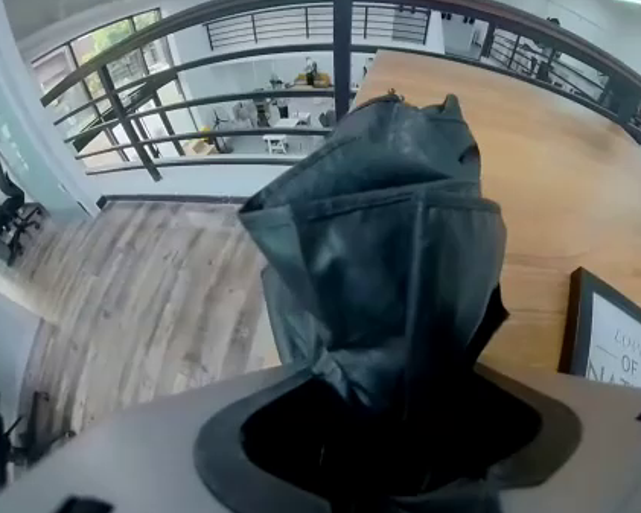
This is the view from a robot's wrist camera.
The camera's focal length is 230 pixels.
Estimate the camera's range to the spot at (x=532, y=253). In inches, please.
approx. 5.5 in
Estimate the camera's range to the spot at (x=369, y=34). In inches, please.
approx. 163.1 in
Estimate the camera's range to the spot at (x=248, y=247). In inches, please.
approx. 46.2 in
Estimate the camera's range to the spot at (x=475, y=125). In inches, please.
approx. 10.2 in
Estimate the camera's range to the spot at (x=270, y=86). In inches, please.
approx. 265.6 in
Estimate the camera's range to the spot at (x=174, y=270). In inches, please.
approx. 45.5 in
